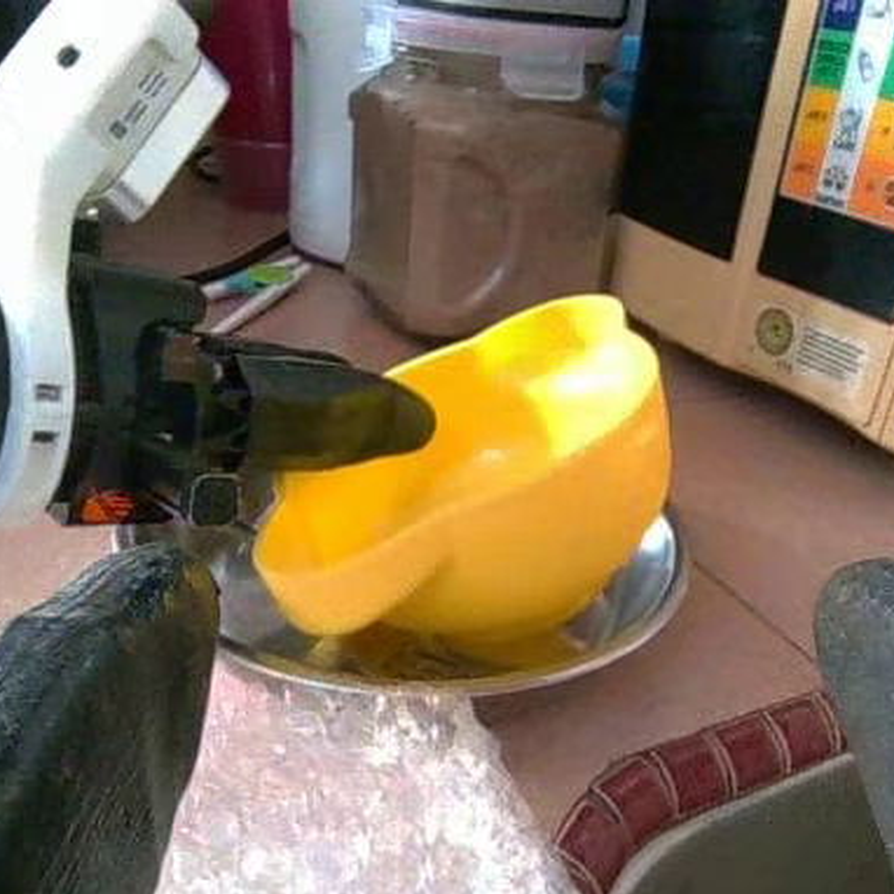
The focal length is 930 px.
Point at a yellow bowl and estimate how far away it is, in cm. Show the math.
Pixel: (480, 537)
Endpoints: (271, 586), (665, 414)
Size in the image = √((665 - 271)² + (586 - 414)²) = 430 px
Real size ≈ 10.2 cm
Distance from the camera = focal length × real size / size in the image = 930 × 10.2 / 430 = 22.1 cm
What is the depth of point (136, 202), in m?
0.198
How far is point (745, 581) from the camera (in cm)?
31.1
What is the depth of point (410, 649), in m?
0.238
